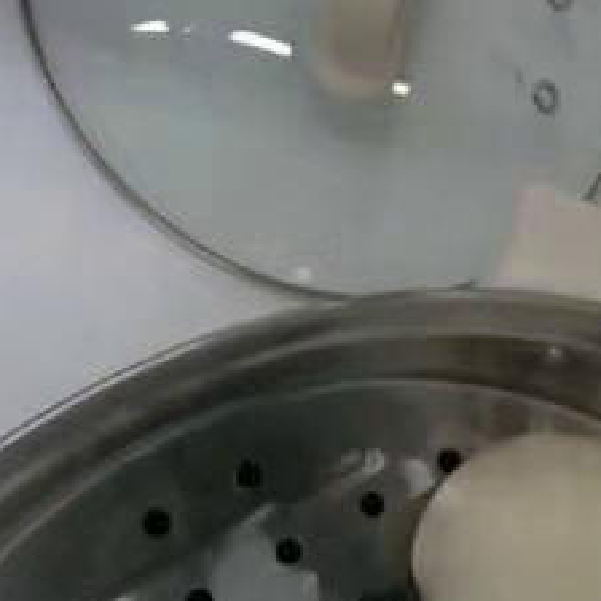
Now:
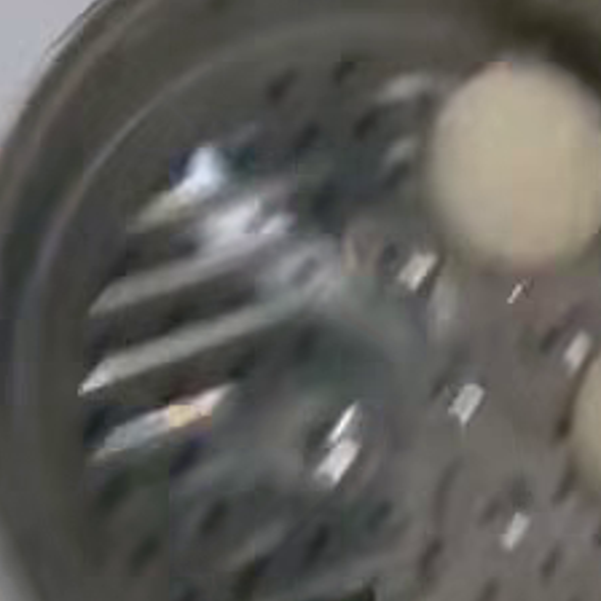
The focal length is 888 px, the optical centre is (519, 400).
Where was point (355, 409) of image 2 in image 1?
out of view
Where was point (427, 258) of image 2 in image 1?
out of view
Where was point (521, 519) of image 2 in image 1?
out of view
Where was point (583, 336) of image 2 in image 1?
out of view
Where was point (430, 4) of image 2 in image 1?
[367, 370]
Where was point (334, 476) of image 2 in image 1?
out of view
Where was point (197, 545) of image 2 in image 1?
out of view
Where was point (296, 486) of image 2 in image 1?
out of view
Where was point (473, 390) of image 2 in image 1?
out of view
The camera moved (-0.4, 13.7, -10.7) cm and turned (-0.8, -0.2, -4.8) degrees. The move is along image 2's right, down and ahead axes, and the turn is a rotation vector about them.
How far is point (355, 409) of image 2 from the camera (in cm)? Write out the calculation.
Match in image 1: out of view, so can't triangulate
Estimated depth ~ 32.4 cm
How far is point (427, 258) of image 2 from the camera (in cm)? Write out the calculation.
Match in image 1: out of view, so can't triangulate
Estimated depth ~ 33.9 cm
